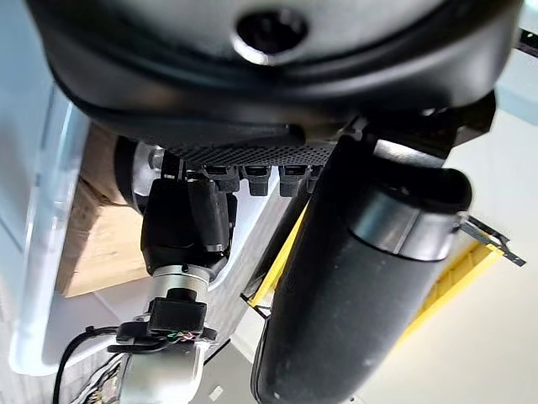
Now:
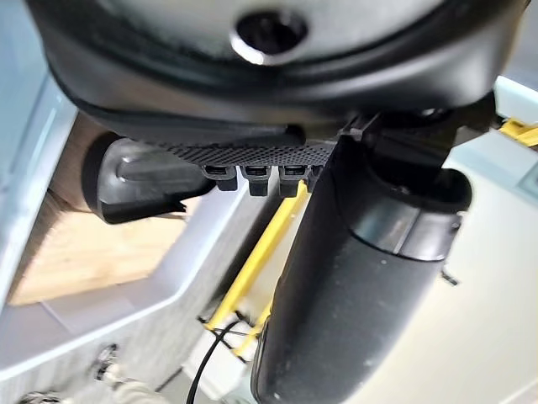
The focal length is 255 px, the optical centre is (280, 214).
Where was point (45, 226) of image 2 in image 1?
[88, 221]
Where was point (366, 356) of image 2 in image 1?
on the gripper
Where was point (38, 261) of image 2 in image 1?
[85, 254]
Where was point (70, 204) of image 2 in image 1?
[108, 199]
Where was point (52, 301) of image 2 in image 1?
[103, 291]
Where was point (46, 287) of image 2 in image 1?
[96, 278]
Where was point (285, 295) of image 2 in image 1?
on the gripper
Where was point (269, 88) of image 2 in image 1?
on the gripper
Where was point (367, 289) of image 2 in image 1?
on the gripper
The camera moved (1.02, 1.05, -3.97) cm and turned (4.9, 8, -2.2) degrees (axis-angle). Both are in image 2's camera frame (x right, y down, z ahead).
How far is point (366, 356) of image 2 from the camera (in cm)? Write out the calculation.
Match in image 1: it moves with the camera, so can't triangulate
Estimated depth ~ 7.3 cm
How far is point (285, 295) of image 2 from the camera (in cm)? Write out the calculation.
Match in image 1: it moves with the camera, so can't triangulate
Estimated depth ~ 7.7 cm
